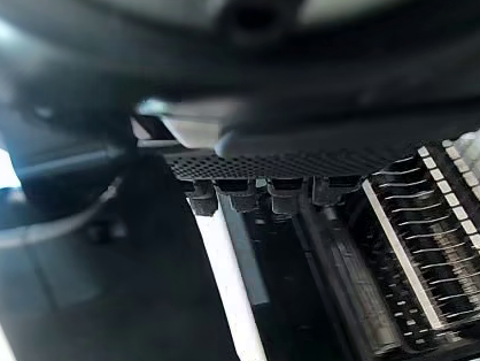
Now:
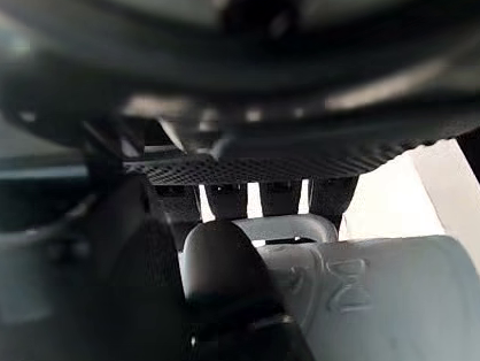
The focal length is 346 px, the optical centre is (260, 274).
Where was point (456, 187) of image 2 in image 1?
hidden
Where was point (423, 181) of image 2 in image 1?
hidden
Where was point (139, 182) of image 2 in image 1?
on the gripper
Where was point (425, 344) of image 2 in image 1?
out of view
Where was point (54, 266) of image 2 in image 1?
on the gripper
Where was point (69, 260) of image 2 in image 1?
on the gripper
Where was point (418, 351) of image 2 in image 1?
out of view
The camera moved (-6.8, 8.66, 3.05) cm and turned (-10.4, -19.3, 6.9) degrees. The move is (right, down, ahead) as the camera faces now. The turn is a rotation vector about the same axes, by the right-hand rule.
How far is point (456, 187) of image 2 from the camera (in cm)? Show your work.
In image 1: hidden, so can't triangulate
Estimated depth ≈ 27.1 cm
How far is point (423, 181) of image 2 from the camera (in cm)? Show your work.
In image 1: hidden, so can't triangulate
Estimated depth ≈ 27.0 cm
